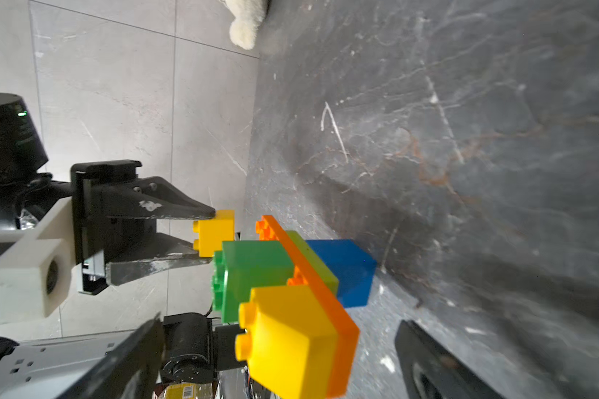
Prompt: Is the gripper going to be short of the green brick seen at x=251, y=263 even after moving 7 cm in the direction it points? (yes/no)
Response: No

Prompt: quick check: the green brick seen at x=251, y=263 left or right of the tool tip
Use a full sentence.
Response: To center on the green brick seen at x=251, y=263, the arm must translate left.

